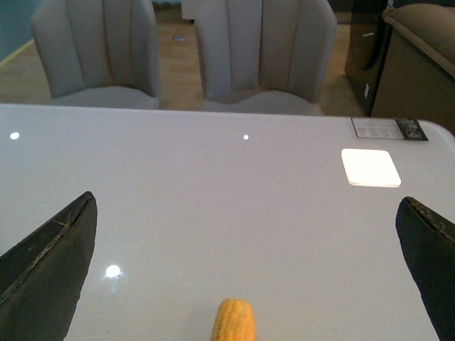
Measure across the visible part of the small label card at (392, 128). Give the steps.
Physical size ≈ 13.7 cm
Endpoints: (354, 128), (421, 129)
Size in the image = √((421 - 354)² + (129 - 128)²) = 67 px
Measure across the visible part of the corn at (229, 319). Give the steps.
Physical size ≈ 3.9 cm
Endpoints: (215, 319), (254, 319)
Size in the image = 254 - 215 = 39 px
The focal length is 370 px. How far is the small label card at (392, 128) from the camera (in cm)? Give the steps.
Distance = focal length × physical size / size in the image = 370 × 13.7 / 67 = 75.7 cm
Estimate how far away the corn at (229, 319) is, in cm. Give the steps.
Distance = focal length × physical size / size in the image = 370 × 3.9 / 39 = 37.0 cm
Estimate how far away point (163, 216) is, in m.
0.551
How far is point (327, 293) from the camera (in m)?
0.440
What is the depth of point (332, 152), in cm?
68.2
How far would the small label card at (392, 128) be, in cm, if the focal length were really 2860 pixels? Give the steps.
Distance = focal length × physical size / size in the image = 2860 × 13.7 / 67 = 584.8 cm
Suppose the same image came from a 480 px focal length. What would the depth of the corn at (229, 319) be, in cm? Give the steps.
Distance = focal length × physical size / size in the image = 480 × 3.9 / 39 = 48.0 cm
